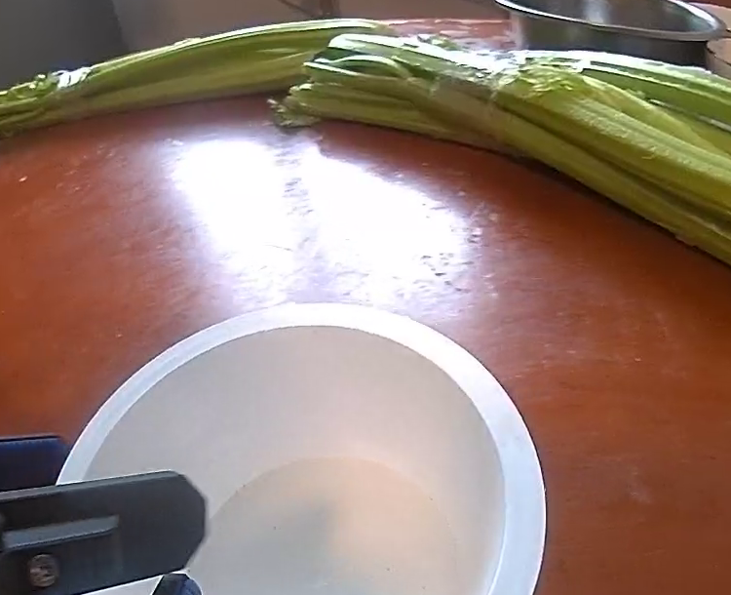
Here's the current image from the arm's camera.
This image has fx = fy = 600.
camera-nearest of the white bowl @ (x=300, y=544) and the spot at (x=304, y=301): the white bowl @ (x=300, y=544)
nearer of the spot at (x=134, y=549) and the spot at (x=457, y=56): the spot at (x=134, y=549)
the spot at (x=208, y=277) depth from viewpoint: 26.9 centimeters
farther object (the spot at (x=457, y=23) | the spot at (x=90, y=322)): the spot at (x=457, y=23)
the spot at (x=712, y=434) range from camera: 17.5 centimeters
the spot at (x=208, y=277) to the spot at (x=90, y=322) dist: 5.9 centimeters
